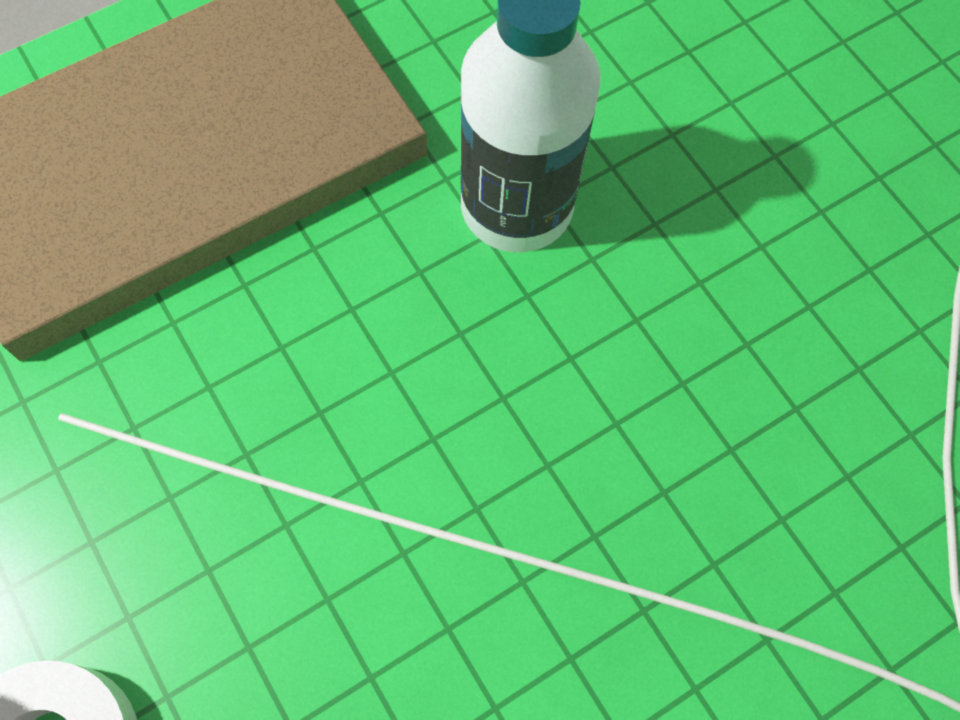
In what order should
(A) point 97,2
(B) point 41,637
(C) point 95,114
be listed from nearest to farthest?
(B) point 41,637, (C) point 95,114, (A) point 97,2

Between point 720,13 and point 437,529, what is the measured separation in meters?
0.32

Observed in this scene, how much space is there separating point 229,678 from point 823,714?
24.6 cm

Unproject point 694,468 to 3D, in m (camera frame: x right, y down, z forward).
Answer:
(0.096, 0.049, 0.456)

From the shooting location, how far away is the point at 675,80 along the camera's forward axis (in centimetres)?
53.0

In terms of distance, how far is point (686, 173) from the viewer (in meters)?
0.51

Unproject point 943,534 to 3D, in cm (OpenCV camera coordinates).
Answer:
(20.4, 7.7, 44.7)

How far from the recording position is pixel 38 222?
469 mm

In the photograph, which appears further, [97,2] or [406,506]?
[97,2]

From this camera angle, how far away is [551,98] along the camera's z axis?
389 mm

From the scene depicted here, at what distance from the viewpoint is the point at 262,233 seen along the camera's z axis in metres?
0.49

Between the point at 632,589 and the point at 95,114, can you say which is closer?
the point at 632,589

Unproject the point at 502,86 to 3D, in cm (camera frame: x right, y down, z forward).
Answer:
(0.9, -10.4, 38.8)

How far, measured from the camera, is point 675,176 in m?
0.51

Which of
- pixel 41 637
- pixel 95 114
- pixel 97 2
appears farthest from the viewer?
pixel 97 2

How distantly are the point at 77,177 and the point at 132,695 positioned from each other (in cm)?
23.6

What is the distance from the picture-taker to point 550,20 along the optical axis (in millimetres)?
364

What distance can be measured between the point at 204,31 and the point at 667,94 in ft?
0.78

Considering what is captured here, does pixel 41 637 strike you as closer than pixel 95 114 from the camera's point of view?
Yes

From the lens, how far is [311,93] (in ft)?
1.63

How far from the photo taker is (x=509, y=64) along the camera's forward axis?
382 mm

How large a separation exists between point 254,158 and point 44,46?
5.70 inches

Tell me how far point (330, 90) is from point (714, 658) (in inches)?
12.49
